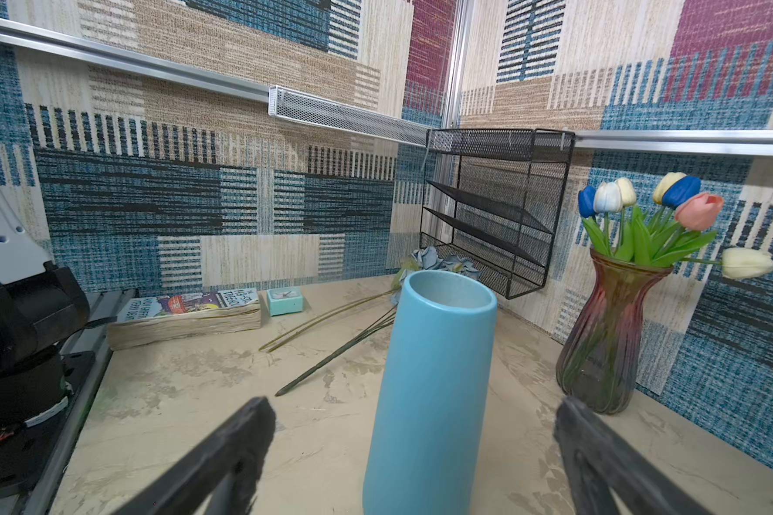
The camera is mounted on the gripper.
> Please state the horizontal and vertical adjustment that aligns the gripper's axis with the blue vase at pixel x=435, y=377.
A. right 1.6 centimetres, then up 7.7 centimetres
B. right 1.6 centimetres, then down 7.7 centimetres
B
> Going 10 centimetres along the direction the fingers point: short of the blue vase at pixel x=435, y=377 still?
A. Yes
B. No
B
